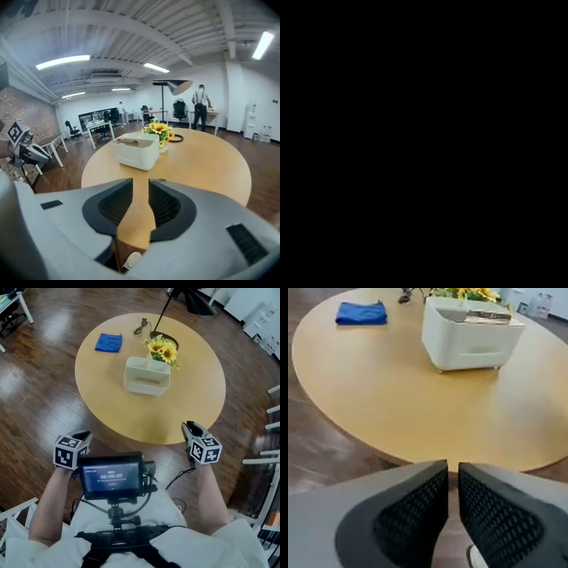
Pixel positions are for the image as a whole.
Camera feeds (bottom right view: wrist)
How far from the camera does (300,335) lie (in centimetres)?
37.2

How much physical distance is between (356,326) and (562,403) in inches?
19.90

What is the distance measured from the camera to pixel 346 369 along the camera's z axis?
0.33 meters

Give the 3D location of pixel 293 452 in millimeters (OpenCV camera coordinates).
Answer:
(-633, 150, 896)

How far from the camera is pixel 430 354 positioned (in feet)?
1.16

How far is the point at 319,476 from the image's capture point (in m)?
0.85

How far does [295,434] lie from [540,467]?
42.17 inches

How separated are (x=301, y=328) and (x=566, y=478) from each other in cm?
124.8

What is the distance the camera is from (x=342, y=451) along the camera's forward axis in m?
0.93

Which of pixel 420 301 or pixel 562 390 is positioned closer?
pixel 562 390

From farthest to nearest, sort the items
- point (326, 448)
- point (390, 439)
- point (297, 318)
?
point (297, 318) > point (326, 448) > point (390, 439)

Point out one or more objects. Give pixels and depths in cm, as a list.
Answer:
- box (466,333): 29.7 cm

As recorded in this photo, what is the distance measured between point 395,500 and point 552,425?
32.2 cm

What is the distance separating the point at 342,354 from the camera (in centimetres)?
35.4

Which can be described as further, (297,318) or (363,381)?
(297,318)

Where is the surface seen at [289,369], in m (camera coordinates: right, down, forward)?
(-0.952, -0.327, 1.181)

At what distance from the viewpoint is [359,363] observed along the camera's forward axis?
1.140 feet

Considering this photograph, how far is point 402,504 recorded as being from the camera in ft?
0.26
